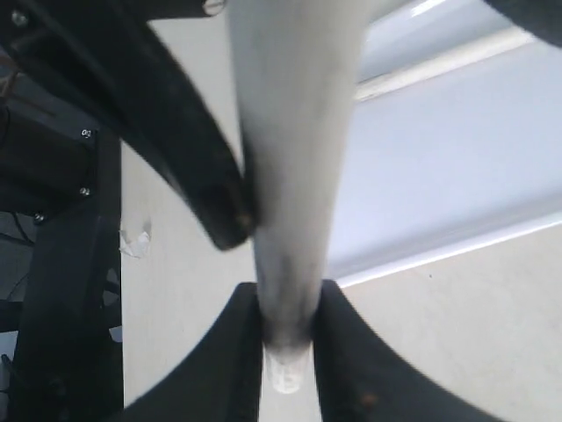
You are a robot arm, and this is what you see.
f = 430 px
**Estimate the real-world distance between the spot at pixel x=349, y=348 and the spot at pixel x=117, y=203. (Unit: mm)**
397 millimetres

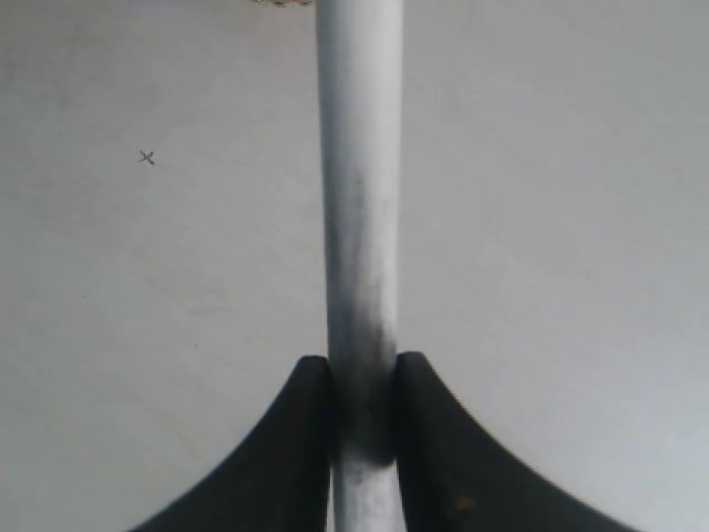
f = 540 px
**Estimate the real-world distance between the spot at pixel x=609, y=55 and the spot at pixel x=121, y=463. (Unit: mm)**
335 millimetres

